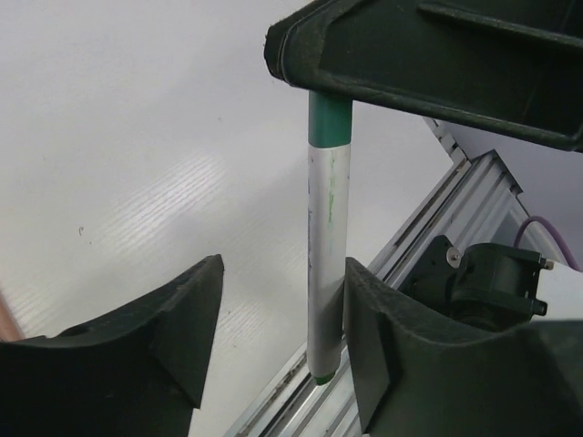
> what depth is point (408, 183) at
49.5 cm.
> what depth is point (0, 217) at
27.5 cm.
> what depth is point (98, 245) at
30.3 cm.
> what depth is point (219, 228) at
35.6 cm.
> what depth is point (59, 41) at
32.3 cm.
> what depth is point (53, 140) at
30.3 cm.
